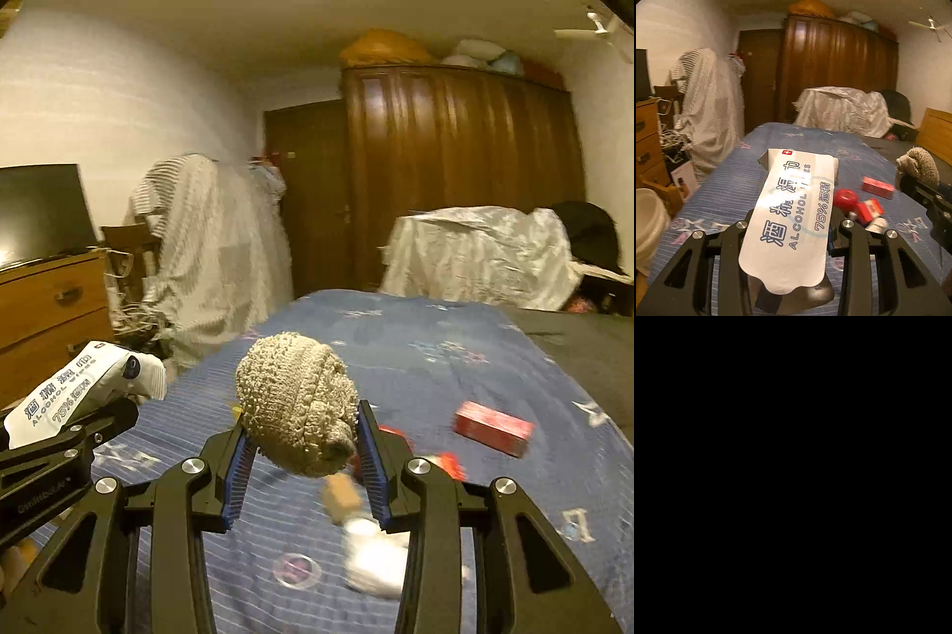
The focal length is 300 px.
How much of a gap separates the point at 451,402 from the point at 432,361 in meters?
0.18

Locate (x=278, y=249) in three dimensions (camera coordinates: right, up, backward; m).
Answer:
(-0.305, 0.538, -2.337)

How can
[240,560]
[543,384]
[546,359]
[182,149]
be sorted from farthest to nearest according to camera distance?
[182,149] > [546,359] > [543,384] > [240,560]

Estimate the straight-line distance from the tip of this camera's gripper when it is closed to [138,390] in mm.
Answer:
102

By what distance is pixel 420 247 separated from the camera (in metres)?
1.49

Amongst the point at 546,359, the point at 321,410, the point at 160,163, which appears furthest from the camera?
the point at 160,163

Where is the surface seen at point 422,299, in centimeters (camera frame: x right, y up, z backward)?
(45.9, 8.1, -125.9)

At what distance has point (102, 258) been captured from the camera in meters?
0.87

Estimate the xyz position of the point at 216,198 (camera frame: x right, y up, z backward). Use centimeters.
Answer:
(-55.1, 66.3, -151.1)

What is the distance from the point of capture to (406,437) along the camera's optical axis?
42.3 centimetres

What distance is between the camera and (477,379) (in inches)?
23.14

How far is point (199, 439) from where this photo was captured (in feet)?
1.32

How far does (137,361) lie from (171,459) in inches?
11.15

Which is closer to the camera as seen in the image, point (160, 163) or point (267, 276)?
point (160, 163)

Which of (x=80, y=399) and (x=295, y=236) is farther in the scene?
(x=295, y=236)

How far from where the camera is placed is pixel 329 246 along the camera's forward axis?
106.36 inches

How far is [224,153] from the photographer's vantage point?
214.4 cm

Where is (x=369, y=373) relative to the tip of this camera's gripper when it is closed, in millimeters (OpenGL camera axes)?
(116, -75, -502)

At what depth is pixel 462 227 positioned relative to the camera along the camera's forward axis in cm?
143.2

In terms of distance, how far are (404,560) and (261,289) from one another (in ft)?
5.73

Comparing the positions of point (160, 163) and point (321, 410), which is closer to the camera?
point (321, 410)

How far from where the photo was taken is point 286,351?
0.11m

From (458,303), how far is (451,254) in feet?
1.29

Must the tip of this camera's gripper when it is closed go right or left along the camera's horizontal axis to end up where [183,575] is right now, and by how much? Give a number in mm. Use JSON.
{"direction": "left", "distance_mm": 23}

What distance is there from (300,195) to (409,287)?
1612mm

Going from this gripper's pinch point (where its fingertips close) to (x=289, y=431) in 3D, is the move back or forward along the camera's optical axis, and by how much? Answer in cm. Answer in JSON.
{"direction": "back", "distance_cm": 3.2}

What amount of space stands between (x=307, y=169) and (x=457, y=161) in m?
1.38
